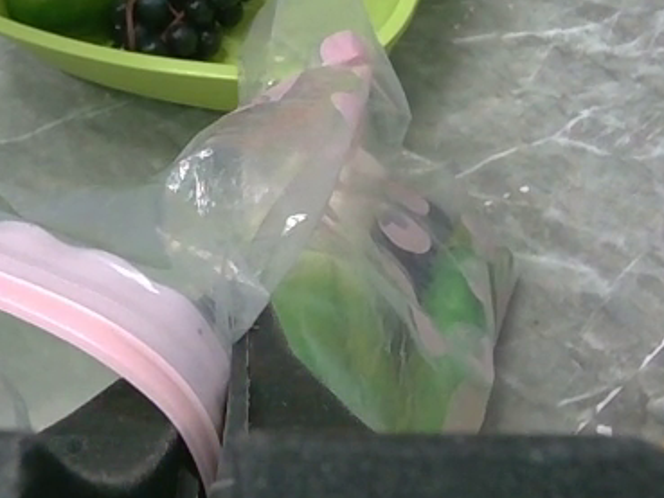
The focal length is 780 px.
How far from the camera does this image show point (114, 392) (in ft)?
0.30

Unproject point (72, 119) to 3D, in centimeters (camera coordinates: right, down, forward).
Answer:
(-15.9, -7.9, 46.3)

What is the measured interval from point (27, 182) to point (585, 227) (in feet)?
1.03

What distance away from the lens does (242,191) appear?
0.15m

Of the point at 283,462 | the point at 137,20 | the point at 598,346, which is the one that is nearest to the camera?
the point at 283,462

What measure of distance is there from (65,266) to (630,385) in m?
0.34

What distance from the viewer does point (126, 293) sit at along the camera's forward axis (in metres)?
0.10

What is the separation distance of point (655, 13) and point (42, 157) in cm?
37.0

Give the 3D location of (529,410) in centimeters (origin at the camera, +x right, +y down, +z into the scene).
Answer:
(9.3, 7.6, 38.5)

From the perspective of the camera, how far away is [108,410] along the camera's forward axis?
0.283 ft

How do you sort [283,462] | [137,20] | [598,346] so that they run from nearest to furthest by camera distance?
[283,462] → [598,346] → [137,20]

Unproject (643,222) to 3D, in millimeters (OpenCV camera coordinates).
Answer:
(158, -14, 414)

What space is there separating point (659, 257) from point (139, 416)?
1.217 ft

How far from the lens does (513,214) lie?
0.42m

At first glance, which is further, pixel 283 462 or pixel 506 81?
pixel 506 81

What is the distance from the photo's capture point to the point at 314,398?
9.1 cm

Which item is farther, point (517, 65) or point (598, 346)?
point (517, 65)

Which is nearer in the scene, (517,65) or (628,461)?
(628,461)

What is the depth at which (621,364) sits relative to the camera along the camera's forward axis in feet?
1.28

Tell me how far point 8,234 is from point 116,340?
23mm

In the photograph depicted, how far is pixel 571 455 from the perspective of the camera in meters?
0.04

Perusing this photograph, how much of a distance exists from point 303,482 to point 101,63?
0.39 m

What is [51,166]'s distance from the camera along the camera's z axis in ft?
1.48
